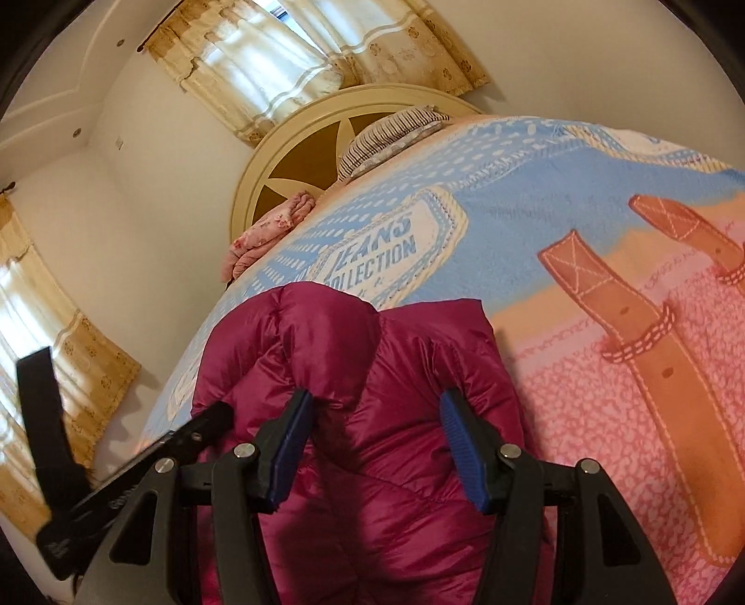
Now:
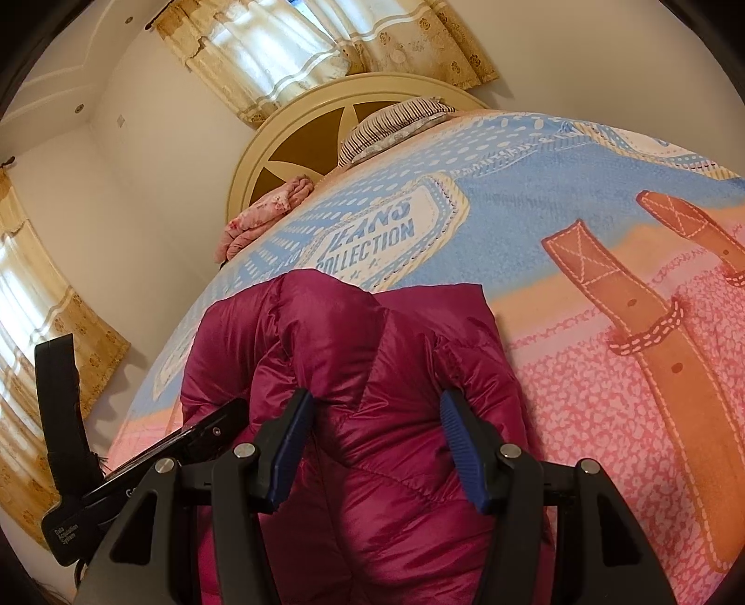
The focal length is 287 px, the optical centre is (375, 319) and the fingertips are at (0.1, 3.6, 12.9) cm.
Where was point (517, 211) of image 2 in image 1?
[513, 223]
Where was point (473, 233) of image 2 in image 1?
[472, 248]
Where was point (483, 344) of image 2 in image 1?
[481, 353]
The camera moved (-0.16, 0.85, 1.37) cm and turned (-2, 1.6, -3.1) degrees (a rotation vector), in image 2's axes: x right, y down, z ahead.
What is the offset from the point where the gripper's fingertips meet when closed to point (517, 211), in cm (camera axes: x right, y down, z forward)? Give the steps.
In image 1: (513, 223)
Lens distortion: too large to triangulate
Estimated depth ≈ 26.2 cm
Right of the camera ≈ 15.1 cm
Down from the camera ≈ -11.6 cm
From the fingertips = (right, down, depth) − fingertips = (15.1, -11.6, 26.2) − (0.1, 3.6, 12.9) = (15.0, -15.2, 13.3) cm
Between the fingers? no
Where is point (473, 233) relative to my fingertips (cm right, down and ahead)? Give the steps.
In image 1: (472, 248)
Lens distortion: too large to triangulate
Estimated depth ≈ 28.1 cm
Right of the camera ≈ 10.3 cm
Down from the camera ≈ -9.1 cm
From the fingertips = (right, down, depth) − fingertips = (10.3, -9.1, 28.1) − (0.1, 3.6, 12.9) = (10.2, -12.7, 15.2) cm
Between the fingers? no
